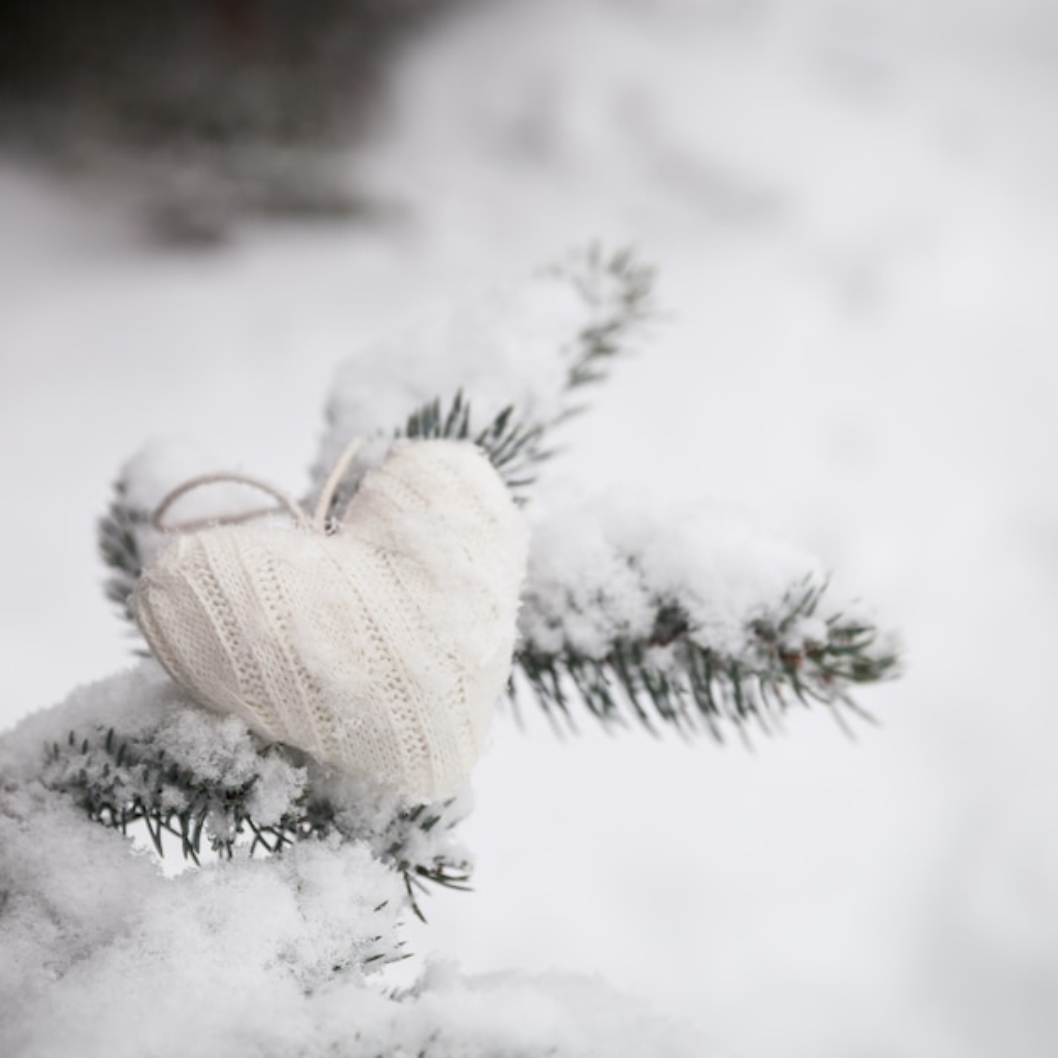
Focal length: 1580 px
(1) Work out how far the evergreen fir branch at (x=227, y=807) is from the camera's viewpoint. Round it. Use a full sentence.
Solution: In this image, the depth of the evergreen fir branch at (x=227, y=807) is roughly 0.38 m.
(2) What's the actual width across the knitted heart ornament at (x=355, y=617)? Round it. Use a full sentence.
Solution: To grasp the knitted heart ornament at (x=355, y=617), the gripper must open about 0.09 m.
